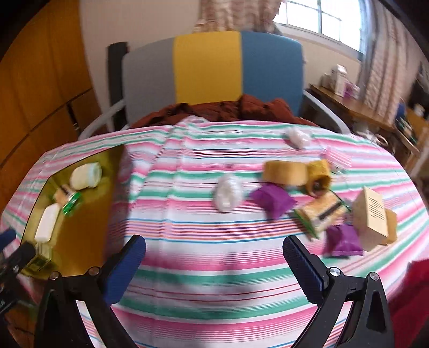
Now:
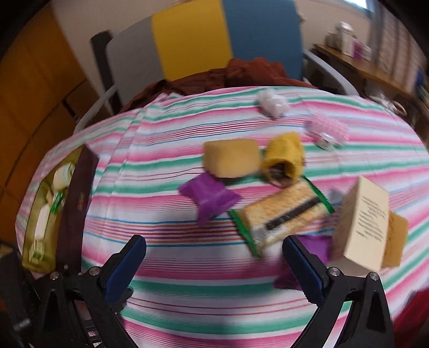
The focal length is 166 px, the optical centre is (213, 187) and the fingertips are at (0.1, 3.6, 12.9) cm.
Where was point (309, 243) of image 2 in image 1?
[343, 227]
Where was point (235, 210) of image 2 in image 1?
[295, 209]
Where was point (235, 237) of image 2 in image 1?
[295, 230]
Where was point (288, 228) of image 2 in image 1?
[330, 219]
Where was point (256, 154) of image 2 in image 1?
[304, 172]
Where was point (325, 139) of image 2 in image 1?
[336, 166]
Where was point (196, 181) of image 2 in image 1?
[265, 189]
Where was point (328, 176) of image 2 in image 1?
[341, 190]
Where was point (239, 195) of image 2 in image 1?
[294, 200]
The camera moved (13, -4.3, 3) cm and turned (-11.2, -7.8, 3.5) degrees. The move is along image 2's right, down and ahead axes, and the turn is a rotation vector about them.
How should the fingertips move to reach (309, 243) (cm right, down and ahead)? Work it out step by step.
Match in image 1: (343, 227)
Lens distortion: too large to triangulate
Depth by eye ~ 13.6 cm
Right of the camera ~ 9.4 cm
Down from the camera ~ 5.4 cm
From the fingertips = (right, down, depth) - fingertips = (9.4, 5.4, 13.6) - (0.1, 3.6, 12.9) = (9.3, 1.8, 0.7) cm
Between the fingers? no
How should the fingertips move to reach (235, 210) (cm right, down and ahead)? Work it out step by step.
Match in image 1: (295, 209)
Lens distortion: too large to triangulate
Depth by eye ~ 17.9 cm
Right of the camera = (x - centre x) * depth / focal length = (235 - 213) * 17.9 / 166 = 2.4 cm
Down from the camera = (y - centre y) * depth / focal length = (210 - 187) * 17.9 / 166 = 2.5 cm
From the fingertips = (right, down, depth) - fingertips = (2.4, 2.5, 17.9) - (0.1, 3.6, 12.9) = (2.3, -1.1, 5.0) cm
Between the fingers? no
